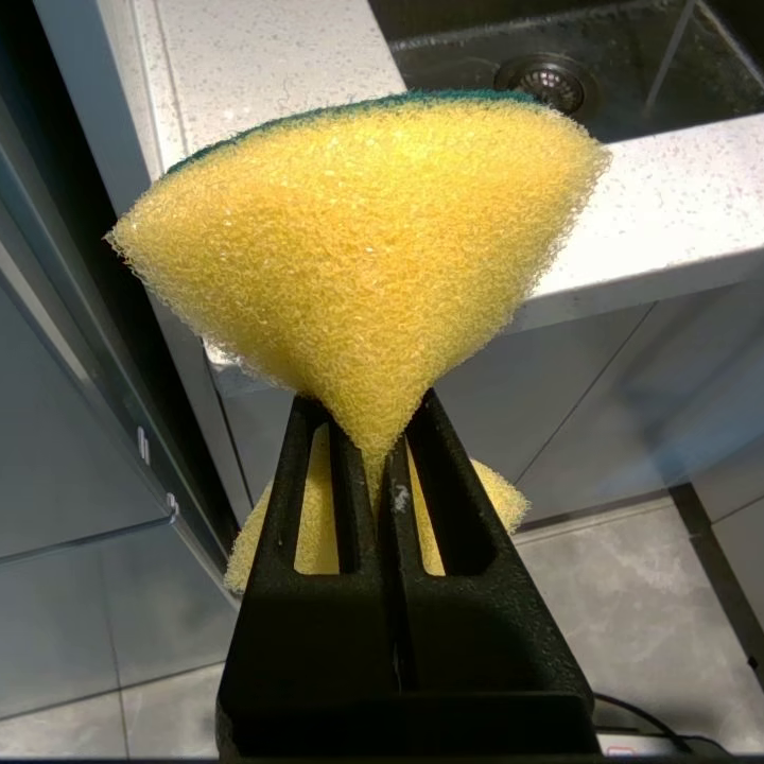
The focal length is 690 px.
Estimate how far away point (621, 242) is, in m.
0.40
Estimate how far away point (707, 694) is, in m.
1.00
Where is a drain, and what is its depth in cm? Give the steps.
Pixel: (542, 75)
Edges: (504, 62), (595, 97)
Size in the image = sqrt((595 - 504)^2 + (97 - 62)^2) = 97 px
Physical size: about 11.3 cm
Depth = focal length * physical size / size in the image = 690 * 11.3 / 97 = 80.4 cm
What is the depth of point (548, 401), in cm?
58.4
